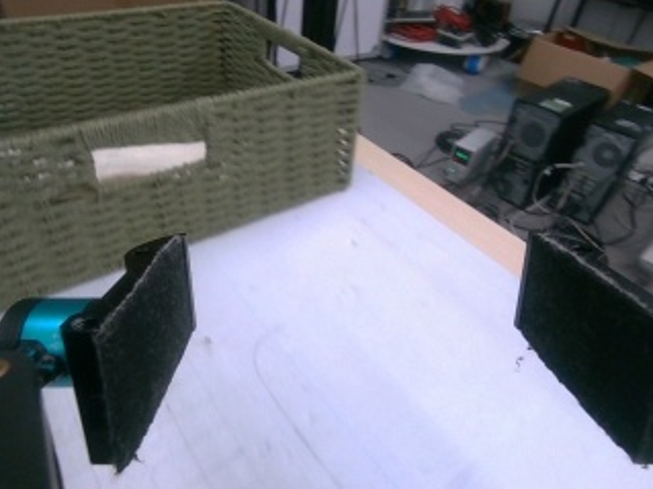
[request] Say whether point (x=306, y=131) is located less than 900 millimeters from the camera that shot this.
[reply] yes
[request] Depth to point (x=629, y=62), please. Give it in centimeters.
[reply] 217.7 centimeters
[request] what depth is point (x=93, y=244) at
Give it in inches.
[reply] 12.7 inches
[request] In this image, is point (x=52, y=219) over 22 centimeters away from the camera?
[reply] yes
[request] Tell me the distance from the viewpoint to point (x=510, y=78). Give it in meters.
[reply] 2.697 meters
